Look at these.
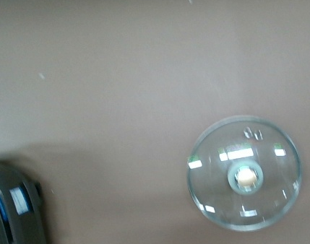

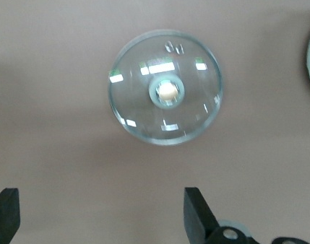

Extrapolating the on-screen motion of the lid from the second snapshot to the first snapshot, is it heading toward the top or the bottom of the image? The bottom.
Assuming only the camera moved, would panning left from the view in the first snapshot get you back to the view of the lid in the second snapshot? No.
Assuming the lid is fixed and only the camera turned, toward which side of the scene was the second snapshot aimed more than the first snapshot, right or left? Right.
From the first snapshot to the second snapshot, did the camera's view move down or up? Down.
